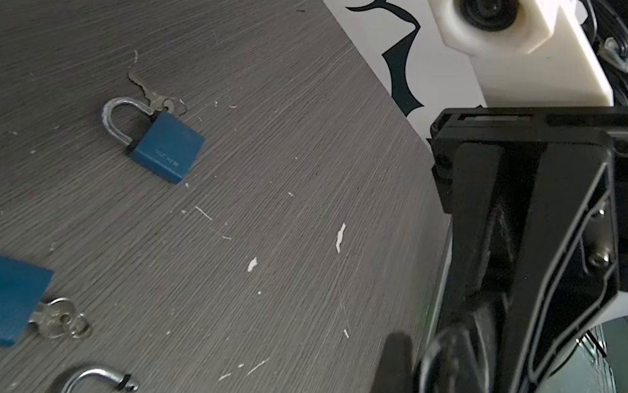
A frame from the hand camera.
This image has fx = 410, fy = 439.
Operator: What's the depth to the surface at [98, 69]? I need it in cm. Roughly is fine. Number only.
Robot: 36
Operator: 20 cm — is the surface at [84, 298] closer than that to the camera?
Robot: no
Operator: Depth of the surface at [291, 344] from the viewer? I need it in cm. Roughly is fine. Number only.
Robot: 39
Operator: Which one is deeper in the image, the surface at [588, 384] or the surface at [489, 325]?
Robot: surface at [588, 384]
